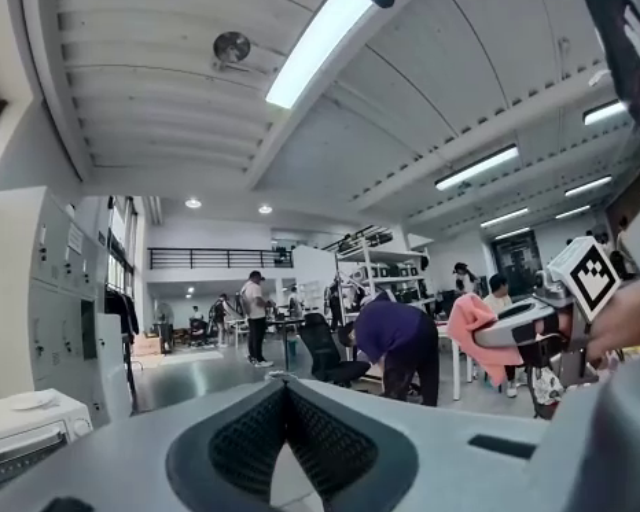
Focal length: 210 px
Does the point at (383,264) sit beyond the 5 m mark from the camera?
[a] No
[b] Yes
a

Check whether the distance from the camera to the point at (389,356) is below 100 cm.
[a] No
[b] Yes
a

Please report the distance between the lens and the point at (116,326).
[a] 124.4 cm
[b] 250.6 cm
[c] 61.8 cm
a

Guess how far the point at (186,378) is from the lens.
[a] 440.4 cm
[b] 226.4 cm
b

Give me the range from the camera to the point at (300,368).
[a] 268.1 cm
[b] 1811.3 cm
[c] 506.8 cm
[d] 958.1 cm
a

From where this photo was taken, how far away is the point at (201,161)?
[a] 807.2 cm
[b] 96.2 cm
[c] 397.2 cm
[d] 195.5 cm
d

